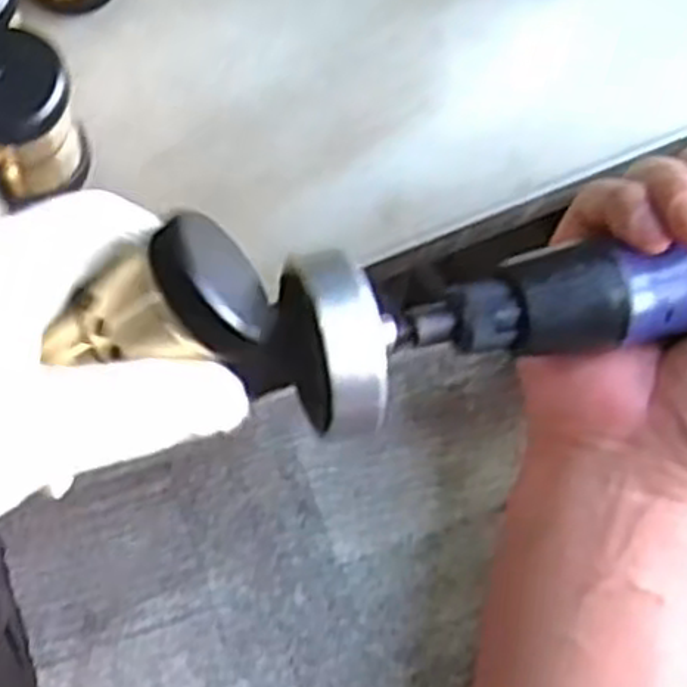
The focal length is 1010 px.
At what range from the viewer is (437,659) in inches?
15.28

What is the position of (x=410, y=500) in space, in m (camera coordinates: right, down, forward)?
(0.024, 0.061, 0.401)

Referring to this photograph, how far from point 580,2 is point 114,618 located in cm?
34.0

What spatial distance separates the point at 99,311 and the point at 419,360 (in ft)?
0.543

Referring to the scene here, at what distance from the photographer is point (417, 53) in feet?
1.510

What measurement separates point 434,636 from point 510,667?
0.160 feet

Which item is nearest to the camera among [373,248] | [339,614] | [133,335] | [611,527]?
[133,335]

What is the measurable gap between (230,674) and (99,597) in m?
0.057

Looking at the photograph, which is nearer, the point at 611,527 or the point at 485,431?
the point at 611,527

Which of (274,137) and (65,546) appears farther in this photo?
(274,137)

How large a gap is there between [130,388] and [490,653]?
0.520ft

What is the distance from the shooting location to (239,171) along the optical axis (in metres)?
0.433

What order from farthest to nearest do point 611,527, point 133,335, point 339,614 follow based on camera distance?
point 339,614, point 611,527, point 133,335

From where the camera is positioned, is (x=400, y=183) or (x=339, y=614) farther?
(x=400, y=183)

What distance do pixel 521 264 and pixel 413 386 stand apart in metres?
0.083

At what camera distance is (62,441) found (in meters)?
0.281

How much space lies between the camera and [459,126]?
0.452 meters

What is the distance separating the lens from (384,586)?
39.2 cm

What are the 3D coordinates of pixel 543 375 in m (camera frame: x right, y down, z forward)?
(0.068, 0.011, 0.367)

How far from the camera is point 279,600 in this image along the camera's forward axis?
387mm

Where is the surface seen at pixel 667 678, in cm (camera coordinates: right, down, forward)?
(10.1, 10.6, 34.0)

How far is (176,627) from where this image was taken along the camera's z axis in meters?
0.380

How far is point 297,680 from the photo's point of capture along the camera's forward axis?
0.380 meters
